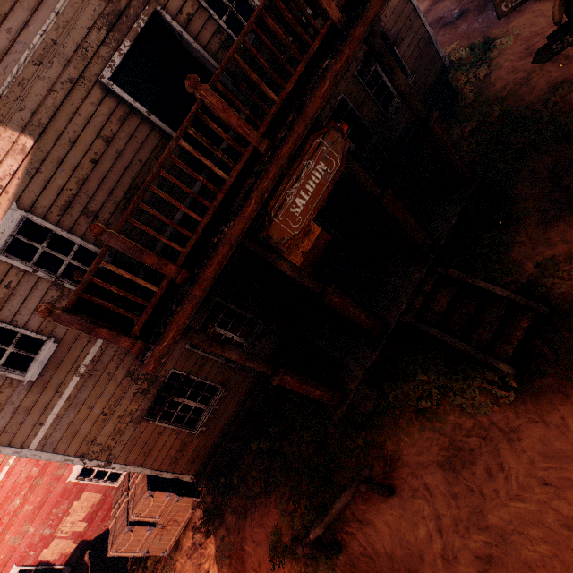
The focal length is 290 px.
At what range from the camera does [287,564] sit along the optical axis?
596 centimetres

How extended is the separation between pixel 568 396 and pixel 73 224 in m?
8.62

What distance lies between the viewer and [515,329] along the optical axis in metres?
4.83

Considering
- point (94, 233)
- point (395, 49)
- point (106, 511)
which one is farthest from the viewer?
point (106, 511)

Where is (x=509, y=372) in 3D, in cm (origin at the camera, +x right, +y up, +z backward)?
(359, -139, -461)

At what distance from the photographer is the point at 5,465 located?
8328 millimetres

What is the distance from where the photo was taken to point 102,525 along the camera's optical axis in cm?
1005

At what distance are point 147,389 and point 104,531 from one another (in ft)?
25.5

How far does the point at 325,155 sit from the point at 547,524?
559cm

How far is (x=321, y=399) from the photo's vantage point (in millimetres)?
5508

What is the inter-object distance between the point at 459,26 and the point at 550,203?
10.3m

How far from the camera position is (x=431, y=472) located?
16.0ft

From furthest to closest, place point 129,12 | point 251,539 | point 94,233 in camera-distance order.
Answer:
point 251,539 > point 129,12 > point 94,233

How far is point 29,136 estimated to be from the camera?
16.0 ft

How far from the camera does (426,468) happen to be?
16.3 feet

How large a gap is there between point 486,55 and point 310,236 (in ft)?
24.7

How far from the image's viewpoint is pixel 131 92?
1013 centimetres

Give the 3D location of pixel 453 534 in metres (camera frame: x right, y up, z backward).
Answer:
(2.50, -3.71, -4.29)

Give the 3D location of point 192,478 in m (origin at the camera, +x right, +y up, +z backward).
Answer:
(-2.58, -5.24, -7.82)

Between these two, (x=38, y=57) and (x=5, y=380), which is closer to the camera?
(x=38, y=57)

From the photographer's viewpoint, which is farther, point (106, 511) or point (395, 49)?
point (106, 511)

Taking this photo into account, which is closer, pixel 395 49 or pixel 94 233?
pixel 94 233

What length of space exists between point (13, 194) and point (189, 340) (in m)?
4.16
